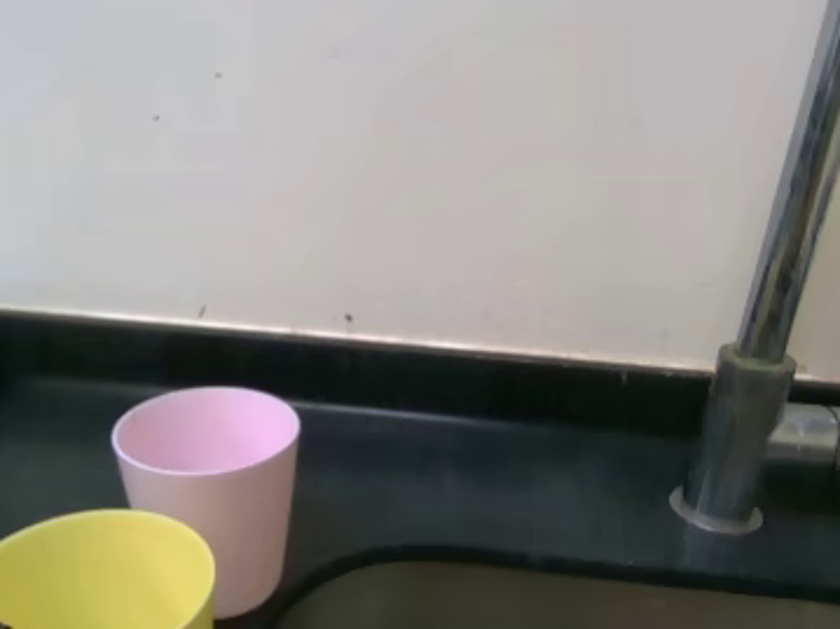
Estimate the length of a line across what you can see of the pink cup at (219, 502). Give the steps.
Actual size: about 6.2 cm
Endpoints: (129, 502), (288, 502)
Size in pixels = 288 - 129 = 159 px
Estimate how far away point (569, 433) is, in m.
0.480
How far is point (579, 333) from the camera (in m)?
0.479
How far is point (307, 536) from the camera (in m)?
0.383
